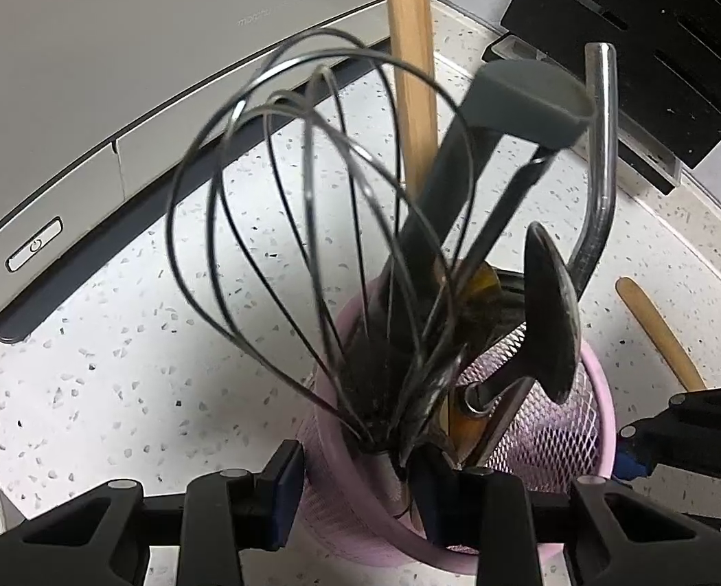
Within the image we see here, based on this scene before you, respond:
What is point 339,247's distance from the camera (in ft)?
0.85

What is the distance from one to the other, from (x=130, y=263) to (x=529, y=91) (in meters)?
0.21

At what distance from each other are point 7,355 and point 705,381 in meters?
0.40

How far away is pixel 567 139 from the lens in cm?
6.5

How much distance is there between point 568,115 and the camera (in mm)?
63

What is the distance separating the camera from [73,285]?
0.21 m

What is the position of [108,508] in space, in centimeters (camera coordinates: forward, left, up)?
(8.0, 4.7, -3.9)

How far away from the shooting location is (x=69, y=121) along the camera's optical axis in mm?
151

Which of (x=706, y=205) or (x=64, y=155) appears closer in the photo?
(x=64, y=155)

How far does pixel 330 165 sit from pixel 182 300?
0.389 feet

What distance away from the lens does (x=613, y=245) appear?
1.052ft

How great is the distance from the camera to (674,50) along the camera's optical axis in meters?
0.24

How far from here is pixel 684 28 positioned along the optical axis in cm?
22.3

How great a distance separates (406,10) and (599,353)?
24.3 cm

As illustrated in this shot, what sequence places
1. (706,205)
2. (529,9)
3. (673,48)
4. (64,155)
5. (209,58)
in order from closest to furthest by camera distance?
(64,155) → (209,58) → (673,48) → (529,9) → (706,205)

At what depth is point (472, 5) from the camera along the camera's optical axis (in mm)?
346

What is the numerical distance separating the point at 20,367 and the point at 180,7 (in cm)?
16.2

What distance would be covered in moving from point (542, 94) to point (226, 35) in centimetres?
17.8

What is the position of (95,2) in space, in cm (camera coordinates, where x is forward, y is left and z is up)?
(12.5, 8.3, 9.3)

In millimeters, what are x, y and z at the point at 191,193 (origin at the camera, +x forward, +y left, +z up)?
(254, 88, 53)

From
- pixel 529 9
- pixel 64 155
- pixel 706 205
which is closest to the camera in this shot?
pixel 64 155

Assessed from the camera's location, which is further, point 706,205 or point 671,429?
point 706,205

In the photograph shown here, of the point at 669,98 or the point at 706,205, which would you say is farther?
the point at 706,205
